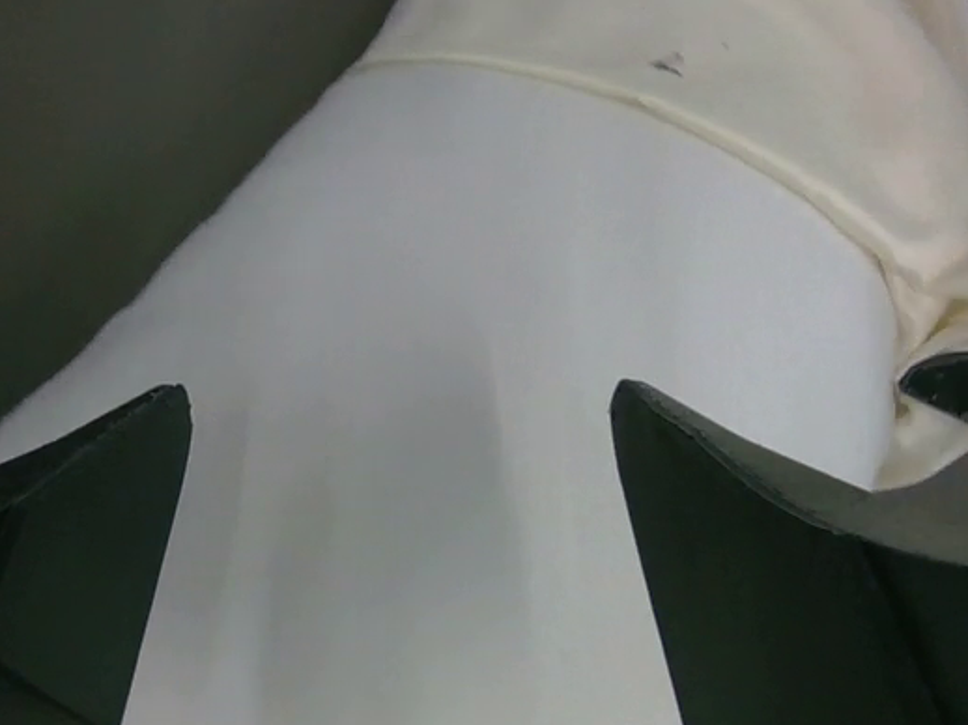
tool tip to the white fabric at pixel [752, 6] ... 27.4 cm.
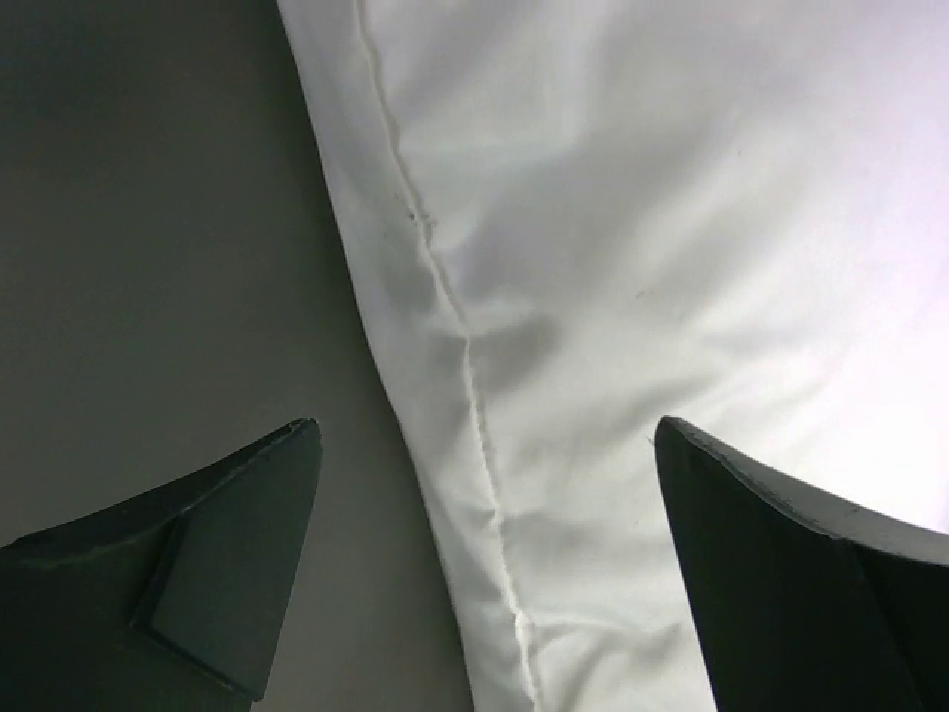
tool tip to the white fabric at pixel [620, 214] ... 9.5 cm.
